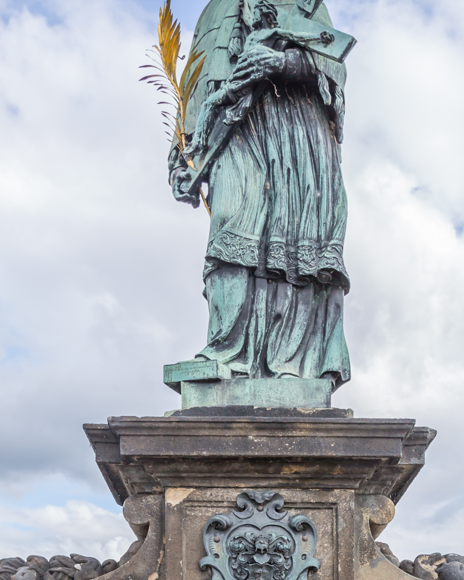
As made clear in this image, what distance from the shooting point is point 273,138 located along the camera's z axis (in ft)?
24.4

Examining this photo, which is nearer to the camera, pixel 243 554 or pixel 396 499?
pixel 243 554

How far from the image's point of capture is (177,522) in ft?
20.3

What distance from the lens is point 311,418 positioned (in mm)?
6121

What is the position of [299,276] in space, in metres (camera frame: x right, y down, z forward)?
(0.47, -0.10, 7.08)

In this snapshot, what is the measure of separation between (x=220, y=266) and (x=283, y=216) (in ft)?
1.88

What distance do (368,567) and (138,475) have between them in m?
1.57

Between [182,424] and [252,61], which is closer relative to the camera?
[182,424]

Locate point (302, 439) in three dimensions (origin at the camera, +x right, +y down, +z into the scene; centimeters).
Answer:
(43, 91, 609)

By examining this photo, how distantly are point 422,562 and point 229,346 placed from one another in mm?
1952

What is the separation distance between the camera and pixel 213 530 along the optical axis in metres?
6.14

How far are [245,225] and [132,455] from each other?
1951 millimetres

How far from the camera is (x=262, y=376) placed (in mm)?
6943

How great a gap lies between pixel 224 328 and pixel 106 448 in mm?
1144

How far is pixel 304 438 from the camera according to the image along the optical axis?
6.09m

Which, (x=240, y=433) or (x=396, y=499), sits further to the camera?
(x=396, y=499)

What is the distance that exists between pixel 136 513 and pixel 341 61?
355 cm

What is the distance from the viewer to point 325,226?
7208 mm

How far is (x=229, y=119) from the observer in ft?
24.1

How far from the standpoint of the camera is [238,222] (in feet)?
23.6

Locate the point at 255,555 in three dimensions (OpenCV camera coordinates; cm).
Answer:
(14, 161, 603)
